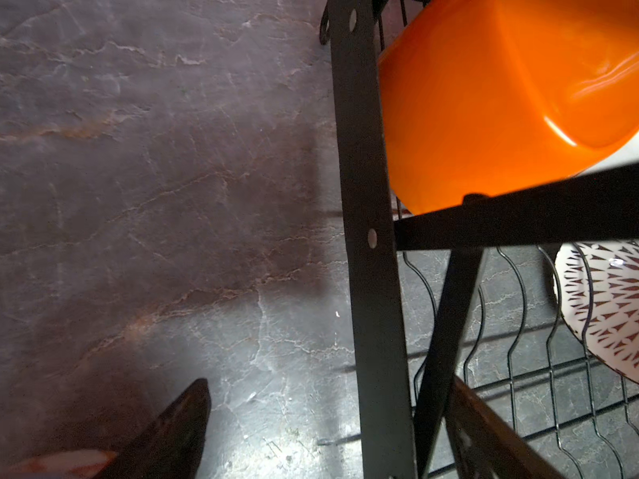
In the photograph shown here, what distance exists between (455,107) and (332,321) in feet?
0.41

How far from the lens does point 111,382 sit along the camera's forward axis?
13.7cm

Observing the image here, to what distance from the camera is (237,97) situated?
6.47 inches

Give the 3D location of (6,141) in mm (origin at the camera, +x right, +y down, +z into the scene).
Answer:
(-153, -45, 134)

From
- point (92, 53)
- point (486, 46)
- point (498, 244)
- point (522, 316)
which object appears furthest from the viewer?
point (522, 316)

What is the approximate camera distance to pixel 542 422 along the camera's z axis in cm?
20.2

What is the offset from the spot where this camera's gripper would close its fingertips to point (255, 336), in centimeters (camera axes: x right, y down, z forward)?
(-3.8, 0.2, 6.2)

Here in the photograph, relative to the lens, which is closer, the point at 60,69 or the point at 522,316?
the point at 60,69

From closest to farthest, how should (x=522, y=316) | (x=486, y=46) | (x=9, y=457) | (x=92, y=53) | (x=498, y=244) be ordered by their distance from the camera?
(x=498, y=244) < (x=486, y=46) < (x=9, y=457) < (x=92, y=53) < (x=522, y=316)

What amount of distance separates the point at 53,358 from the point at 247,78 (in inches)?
6.75

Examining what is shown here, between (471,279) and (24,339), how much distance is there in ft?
0.63

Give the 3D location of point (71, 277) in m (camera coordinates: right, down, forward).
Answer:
(-0.123, 0.017, 0.137)

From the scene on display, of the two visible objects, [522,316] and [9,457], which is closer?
[9,457]

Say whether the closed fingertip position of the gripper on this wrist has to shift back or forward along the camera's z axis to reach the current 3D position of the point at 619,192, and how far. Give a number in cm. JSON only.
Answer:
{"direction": "back", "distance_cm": 5.2}

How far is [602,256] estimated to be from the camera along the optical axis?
198 millimetres

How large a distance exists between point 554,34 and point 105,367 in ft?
0.76

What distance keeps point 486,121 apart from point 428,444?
0.364 feet

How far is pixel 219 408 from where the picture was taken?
149 millimetres

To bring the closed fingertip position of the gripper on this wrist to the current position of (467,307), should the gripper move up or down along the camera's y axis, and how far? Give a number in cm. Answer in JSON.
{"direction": "up", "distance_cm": 3.2}

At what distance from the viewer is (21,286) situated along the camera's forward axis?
5.18 inches

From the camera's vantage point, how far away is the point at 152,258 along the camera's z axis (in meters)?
0.15

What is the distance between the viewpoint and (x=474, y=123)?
0.347ft

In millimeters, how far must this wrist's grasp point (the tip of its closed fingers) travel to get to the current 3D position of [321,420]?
84

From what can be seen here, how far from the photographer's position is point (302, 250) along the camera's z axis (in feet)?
0.55

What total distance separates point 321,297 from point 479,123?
0.383ft

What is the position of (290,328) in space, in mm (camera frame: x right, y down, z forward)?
(-17, 49, 162)

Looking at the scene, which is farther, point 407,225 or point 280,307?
point 280,307
